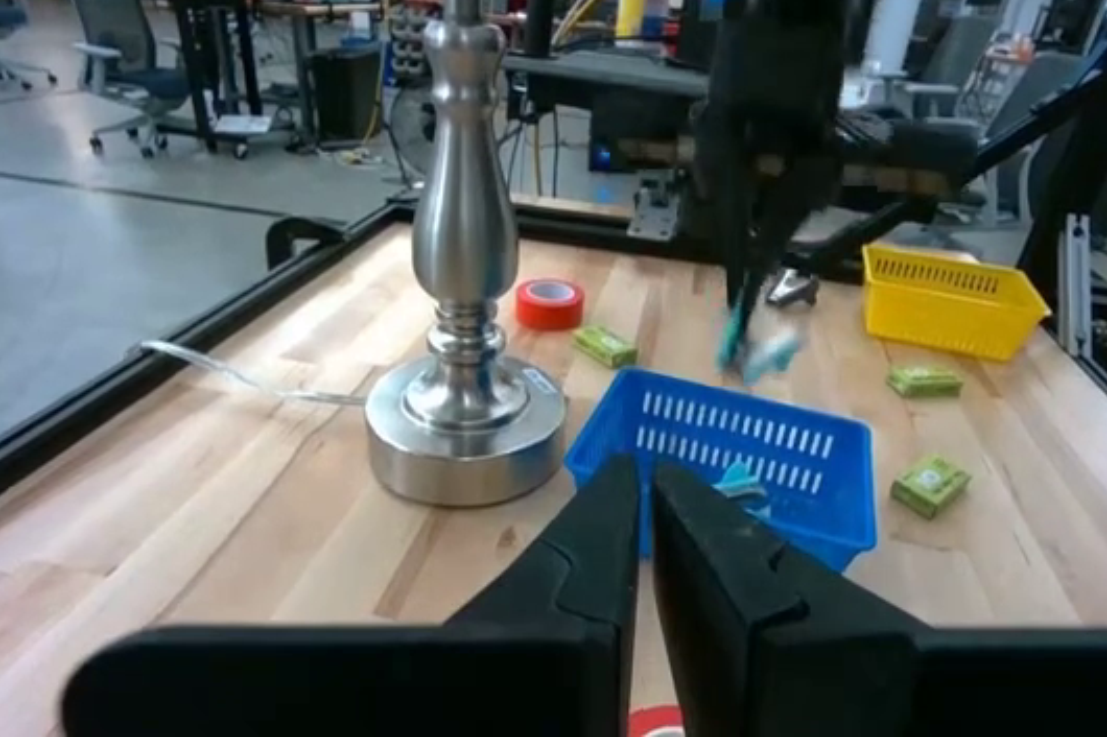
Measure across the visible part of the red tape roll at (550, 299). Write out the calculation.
True size ≈ 5.8 cm
Edges: (516, 305), (581, 305)
Apparent size = 581 − 516 = 65 px
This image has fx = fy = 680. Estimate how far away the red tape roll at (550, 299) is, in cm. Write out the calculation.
Depth = focal length × true size / apparent size = 680 × 5.8 / 65 = 60.7 cm
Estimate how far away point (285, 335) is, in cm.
54.7
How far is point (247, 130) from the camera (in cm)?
363.8
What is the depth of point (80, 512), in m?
0.363
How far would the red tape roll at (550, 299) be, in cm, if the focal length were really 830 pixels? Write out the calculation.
Depth = focal length × true size / apparent size = 830 × 5.8 / 65 = 74.1 cm
